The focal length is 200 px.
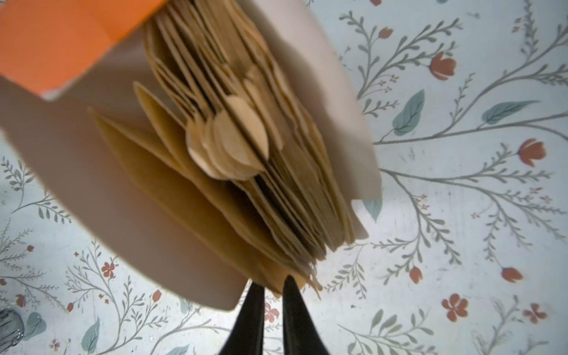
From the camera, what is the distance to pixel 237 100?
48 millimetres

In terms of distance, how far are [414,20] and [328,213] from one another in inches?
5.68

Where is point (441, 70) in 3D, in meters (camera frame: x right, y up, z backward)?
(0.110, 0.064, -0.131)

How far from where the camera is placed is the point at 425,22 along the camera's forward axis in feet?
0.431

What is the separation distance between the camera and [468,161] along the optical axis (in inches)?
5.12

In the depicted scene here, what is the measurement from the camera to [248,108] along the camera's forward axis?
47mm

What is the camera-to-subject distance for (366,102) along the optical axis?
138 millimetres

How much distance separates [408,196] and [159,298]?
205 millimetres

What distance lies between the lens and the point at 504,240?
0.128 metres

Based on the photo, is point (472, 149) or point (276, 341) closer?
point (472, 149)

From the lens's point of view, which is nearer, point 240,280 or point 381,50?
point 240,280

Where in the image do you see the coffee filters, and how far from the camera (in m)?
(240, 138), 0.049 m

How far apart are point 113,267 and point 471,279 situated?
26.9 cm

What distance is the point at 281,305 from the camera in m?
0.150

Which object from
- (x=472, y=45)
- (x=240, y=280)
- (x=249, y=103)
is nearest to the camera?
(x=249, y=103)

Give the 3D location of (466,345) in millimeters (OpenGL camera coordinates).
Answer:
(129, -108, -133)

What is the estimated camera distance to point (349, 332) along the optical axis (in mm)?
143

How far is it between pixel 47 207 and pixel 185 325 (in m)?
0.157
